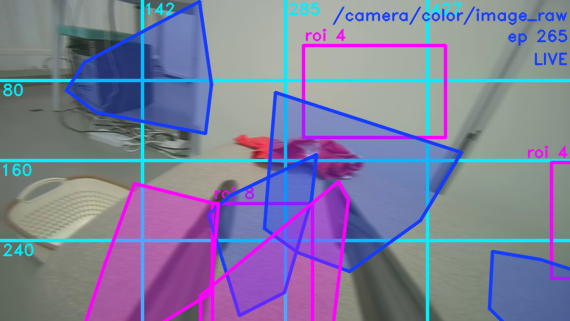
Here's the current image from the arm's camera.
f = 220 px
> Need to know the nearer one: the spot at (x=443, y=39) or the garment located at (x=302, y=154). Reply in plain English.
Of the two, the spot at (x=443, y=39) and the garment located at (x=302, y=154), the one nearest the camera is the garment located at (x=302, y=154).
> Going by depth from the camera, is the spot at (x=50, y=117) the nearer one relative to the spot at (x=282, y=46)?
No
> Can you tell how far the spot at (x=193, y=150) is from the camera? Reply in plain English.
The spot at (x=193, y=150) sits 104.5 cm from the camera.
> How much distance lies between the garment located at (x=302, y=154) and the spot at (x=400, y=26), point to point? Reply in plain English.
The straight-line distance between the garment located at (x=302, y=154) and the spot at (x=400, y=26) is 56.7 cm.
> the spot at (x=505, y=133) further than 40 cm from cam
Yes
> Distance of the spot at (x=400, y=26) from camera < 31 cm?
No
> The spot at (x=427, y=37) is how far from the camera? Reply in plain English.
From the viewpoint of this photo, the spot at (x=427, y=37) is 64.8 cm away.
